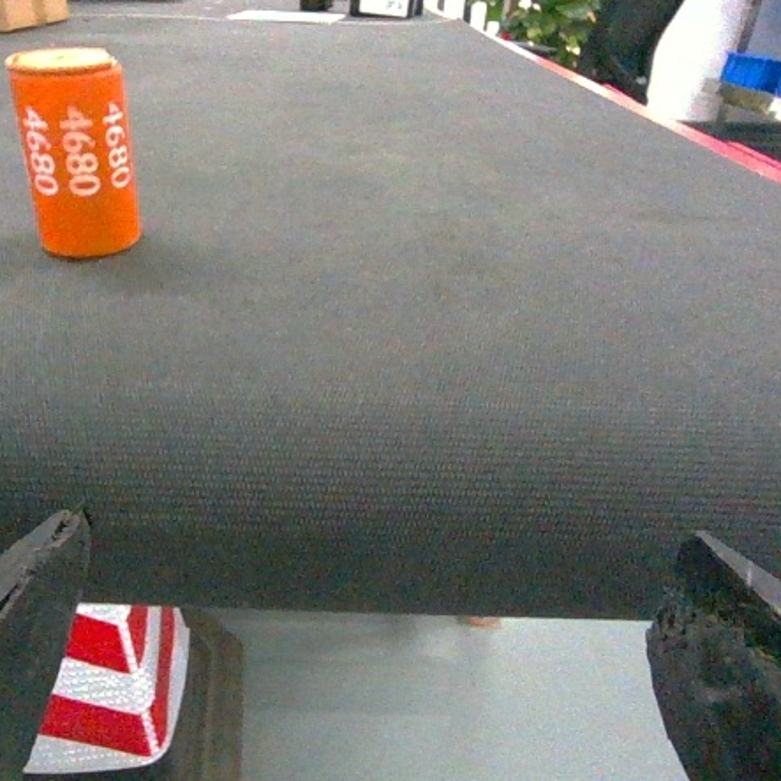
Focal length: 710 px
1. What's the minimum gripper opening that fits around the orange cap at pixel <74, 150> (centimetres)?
4.5
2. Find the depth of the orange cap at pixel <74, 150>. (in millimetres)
292
